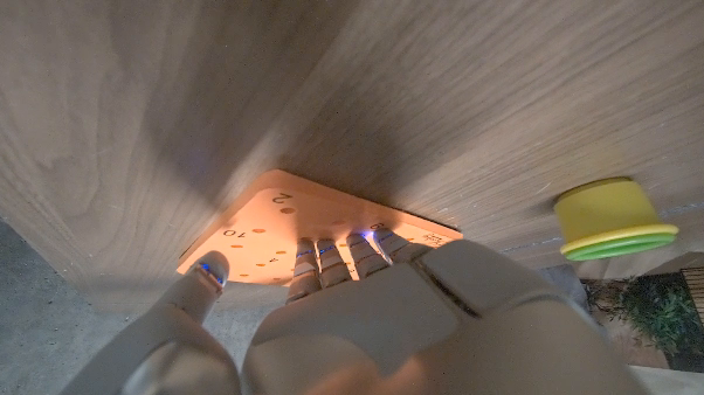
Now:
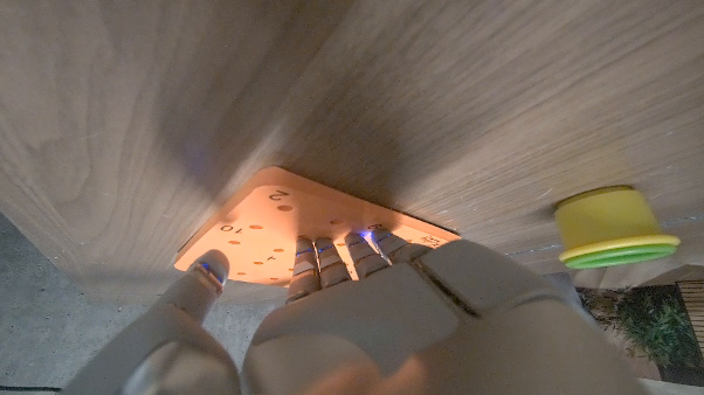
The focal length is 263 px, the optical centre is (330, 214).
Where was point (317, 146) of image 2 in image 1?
[318, 152]
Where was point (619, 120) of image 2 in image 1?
[611, 115]
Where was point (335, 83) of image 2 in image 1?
[333, 92]
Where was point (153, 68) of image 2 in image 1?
[160, 86]
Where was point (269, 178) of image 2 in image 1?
[272, 181]
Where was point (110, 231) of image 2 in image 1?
[118, 243]
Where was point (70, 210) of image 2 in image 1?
[80, 224]
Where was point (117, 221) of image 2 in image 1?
[125, 232]
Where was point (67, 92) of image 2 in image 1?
[77, 113]
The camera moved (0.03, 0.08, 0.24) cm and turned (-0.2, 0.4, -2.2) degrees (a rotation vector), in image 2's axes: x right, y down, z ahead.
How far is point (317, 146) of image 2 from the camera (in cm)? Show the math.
Match in image 1: (318, 152)
Lens distortion: small
With the camera's turn undone = (318, 152) rotated by (0.2, -0.4, 2.2) degrees = (319, 151)
Parallax in y = 151 − 146 = 5 px, too small to triangulate
Depth by eye ≈ 8.1 cm
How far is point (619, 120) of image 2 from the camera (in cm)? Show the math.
Match in image 1: (611, 115)
Lens distortion: small, but non-square pixels can throw off triangulation
Depth by eye ≈ 7.5 cm
